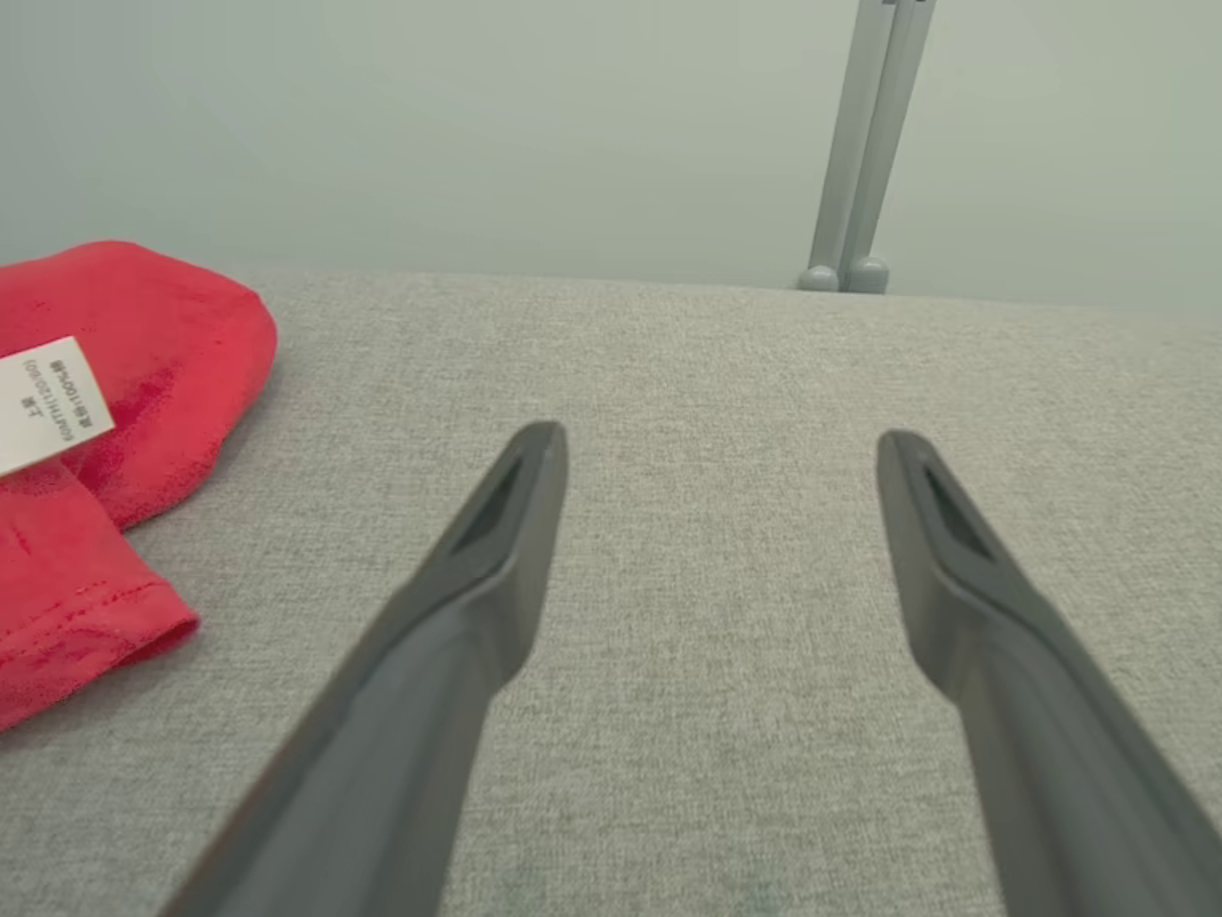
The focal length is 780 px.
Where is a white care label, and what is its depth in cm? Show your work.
Location: (27, 407)
Opposite edges: (4, 358), (46, 457)
Size in pixels = √((46 − 4)² + (457 − 358)²) = 108 px
Real size ≈ 2.4 cm
Depth = focal length × real size ÷ size in pixels = 780 × 2.4 ÷ 108 = 17.3 cm
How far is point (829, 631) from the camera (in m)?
0.203
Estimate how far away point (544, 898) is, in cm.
14.7
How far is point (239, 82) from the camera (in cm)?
55.7
